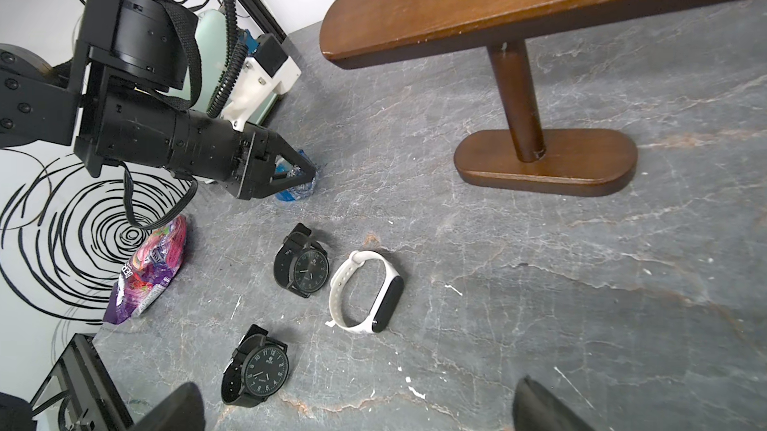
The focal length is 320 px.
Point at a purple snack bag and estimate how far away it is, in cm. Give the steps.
Location: (154, 264)
Edge pixels: (131, 258), (165, 286)
Size in the image = sqrt((165 - 131)^2 + (286 - 258)^2) = 44 px
Actual size: about 6.8 cm
Distance from the camera = focal length * actual size / size in the image = 320 * 6.8 / 44 = 49.5 cm
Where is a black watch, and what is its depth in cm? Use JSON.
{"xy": [301, 260], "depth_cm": 30.3}
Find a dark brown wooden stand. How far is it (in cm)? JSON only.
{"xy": [574, 162], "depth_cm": 22.8}
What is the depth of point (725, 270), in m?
0.172
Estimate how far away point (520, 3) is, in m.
0.140
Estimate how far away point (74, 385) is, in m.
0.493
